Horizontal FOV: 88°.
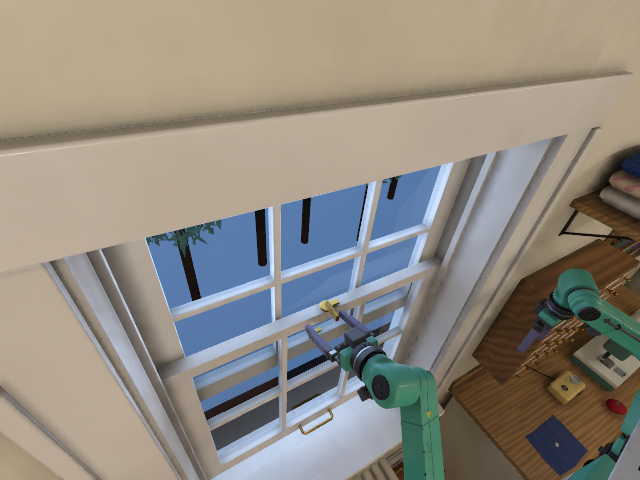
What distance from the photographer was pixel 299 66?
316mm

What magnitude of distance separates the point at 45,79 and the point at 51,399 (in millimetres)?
345

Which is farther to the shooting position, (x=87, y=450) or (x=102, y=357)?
(x=87, y=450)

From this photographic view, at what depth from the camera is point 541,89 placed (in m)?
0.497

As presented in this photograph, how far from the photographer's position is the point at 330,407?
123.4cm

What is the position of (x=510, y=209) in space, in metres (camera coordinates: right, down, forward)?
(0.437, -0.070, 0.764)

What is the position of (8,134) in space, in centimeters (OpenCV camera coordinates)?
(-22.3, -7.5, 23.8)

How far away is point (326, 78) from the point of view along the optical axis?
1.105 feet

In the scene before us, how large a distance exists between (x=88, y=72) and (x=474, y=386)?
1.780 metres

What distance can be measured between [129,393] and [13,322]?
0.700 ft

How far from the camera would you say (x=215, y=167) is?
30.9 centimetres

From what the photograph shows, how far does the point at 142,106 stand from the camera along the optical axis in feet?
0.886

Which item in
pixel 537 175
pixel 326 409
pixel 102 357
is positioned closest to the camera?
pixel 102 357

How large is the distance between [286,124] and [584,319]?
2.624ft

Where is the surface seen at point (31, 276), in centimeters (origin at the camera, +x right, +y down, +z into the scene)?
(-24.8, 3.1, 28.7)

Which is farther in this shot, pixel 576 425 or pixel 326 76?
pixel 576 425

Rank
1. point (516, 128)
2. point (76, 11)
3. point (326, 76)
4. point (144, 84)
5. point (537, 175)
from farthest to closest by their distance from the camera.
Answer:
point (537, 175)
point (516, 128)
point (326, 76)
point (144, 84)
point (76, 11)

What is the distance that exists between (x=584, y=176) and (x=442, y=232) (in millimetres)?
369

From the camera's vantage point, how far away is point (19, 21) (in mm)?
209

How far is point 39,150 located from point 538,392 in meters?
1.956

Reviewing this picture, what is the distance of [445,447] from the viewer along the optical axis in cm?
170.2

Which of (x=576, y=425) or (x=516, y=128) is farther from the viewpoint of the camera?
(x=576, y=425)

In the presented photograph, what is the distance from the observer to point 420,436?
1.859ft
